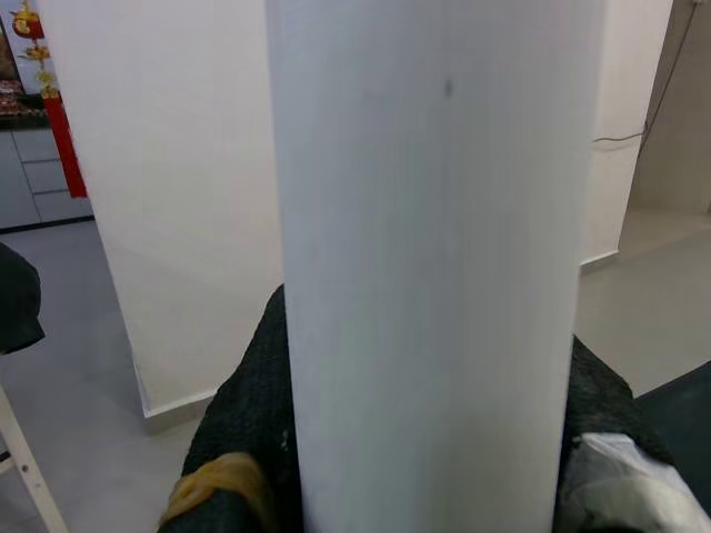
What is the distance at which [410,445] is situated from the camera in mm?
59

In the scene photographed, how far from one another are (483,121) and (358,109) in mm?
15

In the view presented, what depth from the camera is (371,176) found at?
2.14 inches

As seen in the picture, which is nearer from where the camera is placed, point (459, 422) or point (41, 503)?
point (459, 422)

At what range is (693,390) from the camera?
370 millimetres

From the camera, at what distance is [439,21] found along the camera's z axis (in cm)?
4.8

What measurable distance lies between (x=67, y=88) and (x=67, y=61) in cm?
5.0

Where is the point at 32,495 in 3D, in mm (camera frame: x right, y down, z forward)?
(-662, 481, 915)

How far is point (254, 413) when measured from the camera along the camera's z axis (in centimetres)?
6.2

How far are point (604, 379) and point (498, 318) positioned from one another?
27mm

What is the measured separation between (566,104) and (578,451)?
0.05 metres

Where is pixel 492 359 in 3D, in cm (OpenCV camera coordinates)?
(1.8, 1.3, 5.9)

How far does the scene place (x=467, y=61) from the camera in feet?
0.16

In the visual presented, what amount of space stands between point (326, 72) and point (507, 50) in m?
0.02

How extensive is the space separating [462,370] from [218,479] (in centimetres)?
3.5

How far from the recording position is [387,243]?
0.183 ft

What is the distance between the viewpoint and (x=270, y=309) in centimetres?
8.3

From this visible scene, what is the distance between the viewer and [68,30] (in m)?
0.87

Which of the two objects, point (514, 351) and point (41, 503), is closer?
point (514, 351)

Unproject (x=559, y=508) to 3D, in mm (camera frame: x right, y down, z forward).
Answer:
(29, 36, 65)

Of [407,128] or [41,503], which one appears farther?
[41,503]
